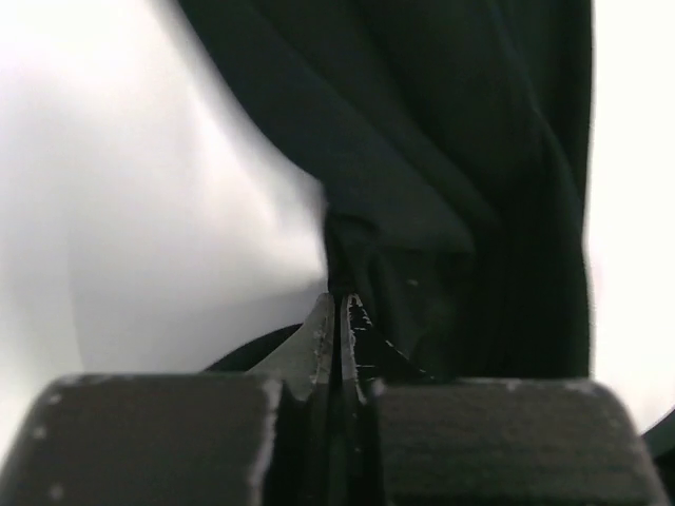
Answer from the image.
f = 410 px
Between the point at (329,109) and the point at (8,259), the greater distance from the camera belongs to the point at (329,109).
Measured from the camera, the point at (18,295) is 0.106m away.
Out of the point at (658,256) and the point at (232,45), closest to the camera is the point at (232,45).
